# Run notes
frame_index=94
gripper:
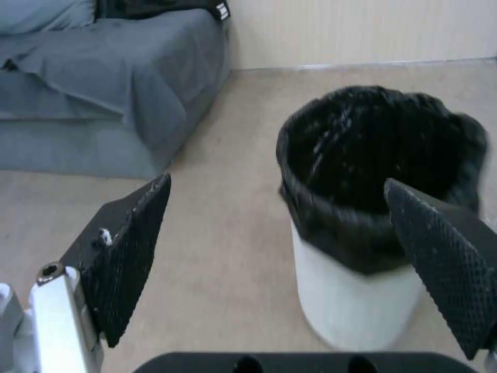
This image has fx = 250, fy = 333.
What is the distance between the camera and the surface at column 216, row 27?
Approx. 105.3 centimeters
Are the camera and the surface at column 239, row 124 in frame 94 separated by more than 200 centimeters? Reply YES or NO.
NO
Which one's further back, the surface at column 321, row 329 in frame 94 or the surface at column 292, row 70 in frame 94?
The surface at column 292, row 70 in frame 94
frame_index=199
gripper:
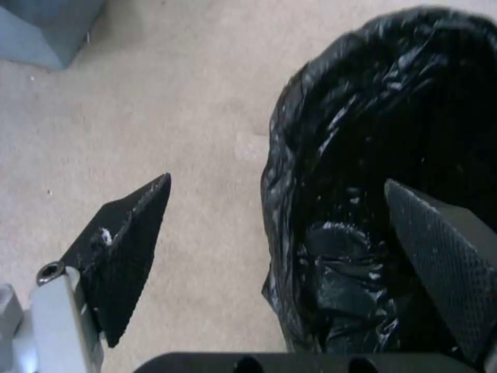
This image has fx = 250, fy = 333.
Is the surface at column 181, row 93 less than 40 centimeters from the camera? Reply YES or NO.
NO
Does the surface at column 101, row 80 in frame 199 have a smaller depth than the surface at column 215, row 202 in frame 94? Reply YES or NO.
YES
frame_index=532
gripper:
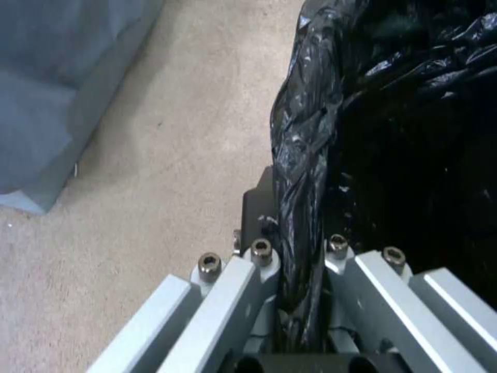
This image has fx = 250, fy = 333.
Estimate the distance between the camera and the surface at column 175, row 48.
Approx. 65.4 centimeters
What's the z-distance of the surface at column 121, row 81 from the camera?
Approx. 60.7 centimeters
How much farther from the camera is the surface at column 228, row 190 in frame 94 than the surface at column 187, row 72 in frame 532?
12.4 centimeters
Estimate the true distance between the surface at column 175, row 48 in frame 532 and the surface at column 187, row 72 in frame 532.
Approx. 8.0 centimeters
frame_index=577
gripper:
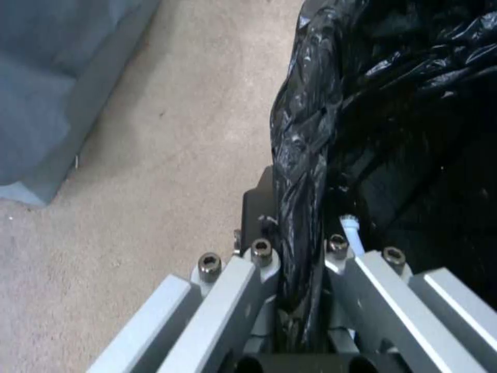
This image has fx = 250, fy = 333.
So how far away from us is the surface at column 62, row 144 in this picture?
Approx. 45.1 centimeters
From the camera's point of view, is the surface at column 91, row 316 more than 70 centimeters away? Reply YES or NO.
NO
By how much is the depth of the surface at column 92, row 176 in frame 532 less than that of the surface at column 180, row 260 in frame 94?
9.9 centimeters
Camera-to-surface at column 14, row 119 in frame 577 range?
Approx. 30.2 centimeters
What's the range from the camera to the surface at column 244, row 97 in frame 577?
Approx. 55.1 centimeters
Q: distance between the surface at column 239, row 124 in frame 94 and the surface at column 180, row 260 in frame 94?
Approx. 50.9 centimeters
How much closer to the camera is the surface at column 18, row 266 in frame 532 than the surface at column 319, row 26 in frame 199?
15.8 centimeters
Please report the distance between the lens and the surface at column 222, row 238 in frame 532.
Approx. 43.8 centimeters
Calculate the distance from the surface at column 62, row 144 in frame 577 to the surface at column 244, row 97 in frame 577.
Approx. 35.0 centimeters
